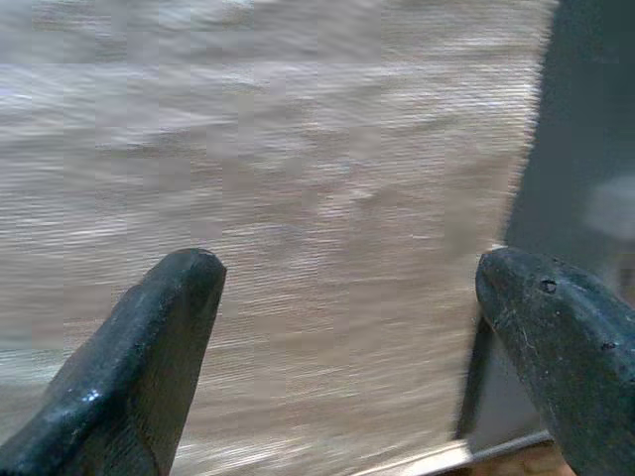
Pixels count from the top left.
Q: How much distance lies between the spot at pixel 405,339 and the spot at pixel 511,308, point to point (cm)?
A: 13.1 cm.
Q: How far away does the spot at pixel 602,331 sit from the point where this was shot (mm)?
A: 62 mm.
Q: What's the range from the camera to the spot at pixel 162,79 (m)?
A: 0.134 m.
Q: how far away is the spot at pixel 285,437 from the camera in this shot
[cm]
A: 21.7 cm.
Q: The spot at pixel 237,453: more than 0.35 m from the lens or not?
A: Nope.
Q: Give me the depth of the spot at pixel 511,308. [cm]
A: 8.4 cm.
